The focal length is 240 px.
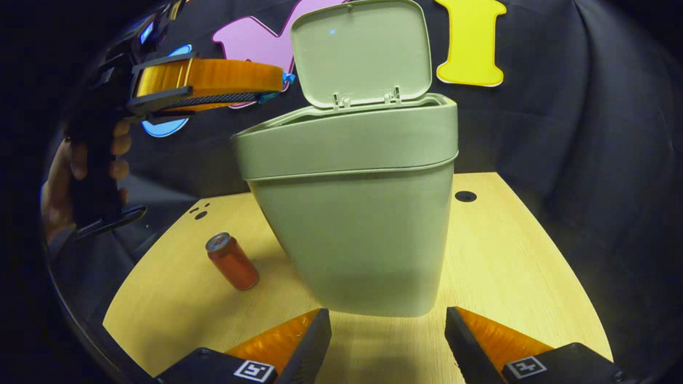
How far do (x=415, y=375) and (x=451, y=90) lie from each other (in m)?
0.58

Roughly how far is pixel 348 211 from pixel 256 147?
93mm

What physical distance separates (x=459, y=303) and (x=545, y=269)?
16.2 cm

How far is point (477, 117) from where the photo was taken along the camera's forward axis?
0.46m

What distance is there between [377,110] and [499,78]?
33.9 cm

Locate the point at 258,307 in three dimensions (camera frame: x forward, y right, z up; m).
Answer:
(0.333, -0.150, -0.212)

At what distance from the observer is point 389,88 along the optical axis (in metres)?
0.29

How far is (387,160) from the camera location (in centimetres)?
14.7

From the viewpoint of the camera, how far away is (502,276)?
26.1cm

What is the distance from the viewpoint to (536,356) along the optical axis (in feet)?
0.14

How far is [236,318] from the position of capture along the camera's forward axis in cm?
31.5

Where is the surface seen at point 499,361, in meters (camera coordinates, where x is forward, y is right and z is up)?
(0.055, 0.063, -0.081)

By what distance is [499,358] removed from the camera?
0.06 m

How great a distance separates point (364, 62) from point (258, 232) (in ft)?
1.56

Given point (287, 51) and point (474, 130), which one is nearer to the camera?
point (287, 51)

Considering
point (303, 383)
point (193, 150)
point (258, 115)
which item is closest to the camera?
point (303, 383)

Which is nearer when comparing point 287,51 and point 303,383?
point 303,383

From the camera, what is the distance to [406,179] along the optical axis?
0.502 ft

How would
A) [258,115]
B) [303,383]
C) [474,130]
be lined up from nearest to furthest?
[303,383] → [474,130] → [258,115]

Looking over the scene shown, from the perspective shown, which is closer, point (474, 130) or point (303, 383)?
point (303, 383)

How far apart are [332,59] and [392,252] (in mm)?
301

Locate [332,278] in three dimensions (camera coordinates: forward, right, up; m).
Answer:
(0.242, -0.013, -0.107)

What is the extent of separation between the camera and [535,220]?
1.124 ft
